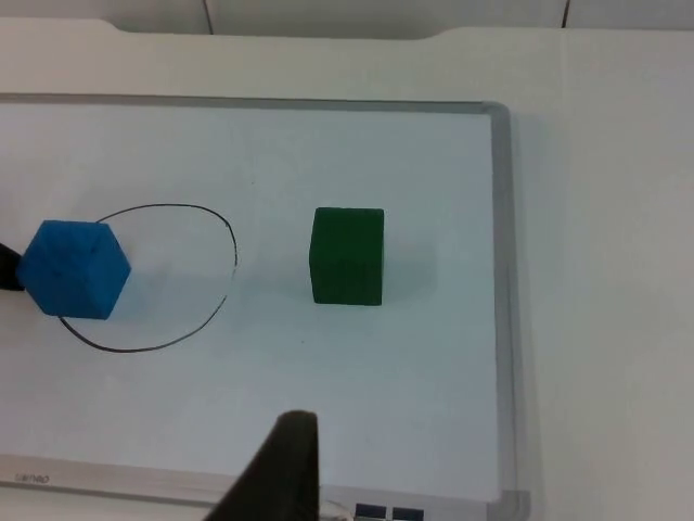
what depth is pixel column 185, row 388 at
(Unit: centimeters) 43.6
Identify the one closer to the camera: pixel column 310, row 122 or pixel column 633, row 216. pixel column 633, row 216
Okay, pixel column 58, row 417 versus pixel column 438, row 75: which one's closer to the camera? pixel column 58, row 417
